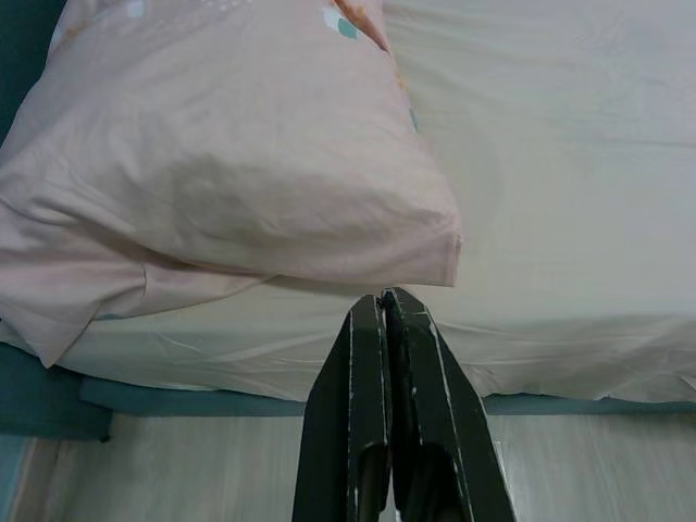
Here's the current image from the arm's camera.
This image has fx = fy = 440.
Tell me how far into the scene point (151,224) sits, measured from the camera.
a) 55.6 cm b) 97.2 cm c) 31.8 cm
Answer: c
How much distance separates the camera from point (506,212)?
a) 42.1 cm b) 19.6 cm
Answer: a
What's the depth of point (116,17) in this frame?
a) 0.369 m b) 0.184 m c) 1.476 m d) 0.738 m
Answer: a
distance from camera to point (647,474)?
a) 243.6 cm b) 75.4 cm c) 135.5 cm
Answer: b
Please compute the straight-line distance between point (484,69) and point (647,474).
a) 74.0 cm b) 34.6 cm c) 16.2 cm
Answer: a
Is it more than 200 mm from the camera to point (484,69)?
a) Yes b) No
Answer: a
